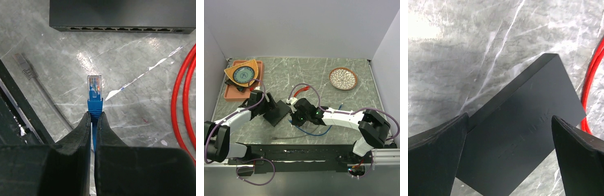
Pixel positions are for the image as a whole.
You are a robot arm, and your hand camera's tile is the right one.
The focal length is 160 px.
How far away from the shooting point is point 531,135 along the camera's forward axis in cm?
17.8

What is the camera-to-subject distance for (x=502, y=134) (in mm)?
163

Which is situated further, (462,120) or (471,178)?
(471,178)

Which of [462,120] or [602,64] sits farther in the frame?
[602,64]

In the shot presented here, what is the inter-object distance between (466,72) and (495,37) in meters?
0.04

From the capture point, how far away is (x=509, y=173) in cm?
18.0

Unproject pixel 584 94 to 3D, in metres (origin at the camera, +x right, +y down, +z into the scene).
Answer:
(0.112, -0.005, 0.222)

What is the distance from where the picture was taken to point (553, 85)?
0.564 ft

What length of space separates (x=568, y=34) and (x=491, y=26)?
0.10 m

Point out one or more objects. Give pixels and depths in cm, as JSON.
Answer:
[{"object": "box", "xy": [520, 134], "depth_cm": 17.2}]

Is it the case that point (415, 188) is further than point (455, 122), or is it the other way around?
point (455, 122)

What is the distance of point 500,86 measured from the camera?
0.18 metres

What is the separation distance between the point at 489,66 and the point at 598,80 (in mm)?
174

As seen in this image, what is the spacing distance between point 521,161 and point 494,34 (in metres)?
0.14

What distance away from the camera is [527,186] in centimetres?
23.4

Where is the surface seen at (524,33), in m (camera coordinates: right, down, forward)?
(0.020, -0.069, 0.172)

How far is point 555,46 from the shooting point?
0.19 metres

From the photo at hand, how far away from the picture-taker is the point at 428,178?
3.41 inches
